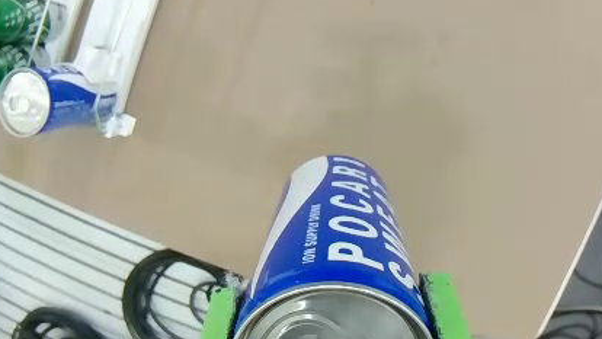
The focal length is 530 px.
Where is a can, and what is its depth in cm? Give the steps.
Location: (333, 303)
Edge pixels: (242, 304), (426, 304)
Size in pixels = 426 - 242 = 184 px
True size ≈ 4.2 cm
Depth = focal length × true size / size in pixels = 530 × 4.2 / 184 = 12.1 cm
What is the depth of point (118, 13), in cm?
45.1
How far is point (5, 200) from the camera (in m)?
0.62
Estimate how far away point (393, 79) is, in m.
0.49
